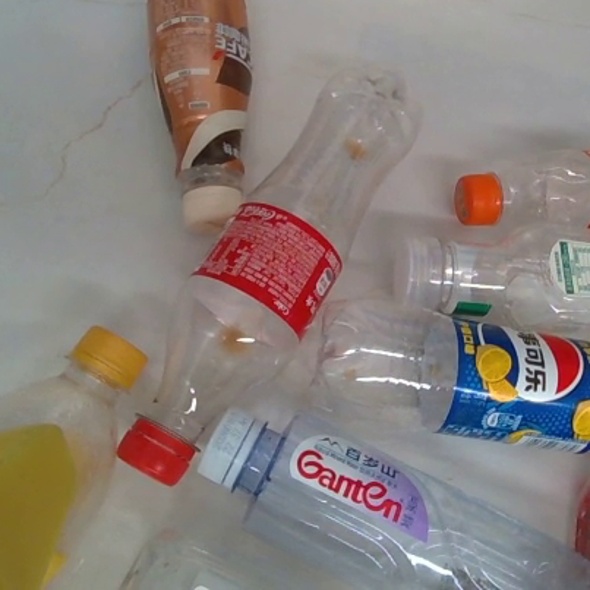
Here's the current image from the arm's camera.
From the camera's spot, on which side of the brown-labelled bottle at (202, 49) should I tell someone to look for the blue-labelled bottle at (524, 385), right or left? Answer in JSON.
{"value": "right"}
If the blue-labelled bottle at (524, 385) were pushed toward the left edge of the photo, would it get horizontally farther from the brown-labelled bottle at (202, 49)? Answer in JSON.
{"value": "no"}
